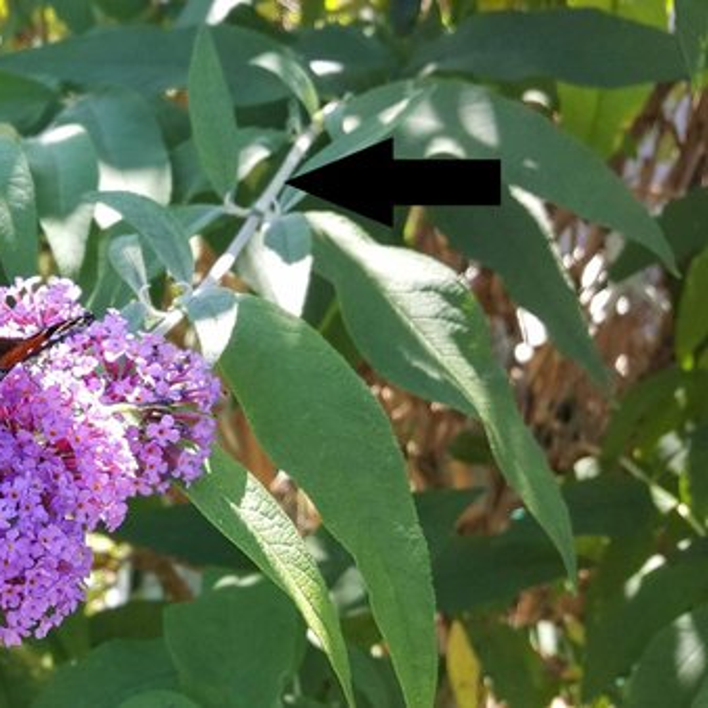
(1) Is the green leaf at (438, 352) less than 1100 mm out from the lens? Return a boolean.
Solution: true
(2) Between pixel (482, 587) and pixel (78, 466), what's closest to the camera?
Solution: pixel (78, 466)
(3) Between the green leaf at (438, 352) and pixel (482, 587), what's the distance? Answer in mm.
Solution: approx. 182 mm
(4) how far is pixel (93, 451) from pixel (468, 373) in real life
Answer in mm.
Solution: approx. 124 mm
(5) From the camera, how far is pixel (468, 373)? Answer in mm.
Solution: approx. 702 mm
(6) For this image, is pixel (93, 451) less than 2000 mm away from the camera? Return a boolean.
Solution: true
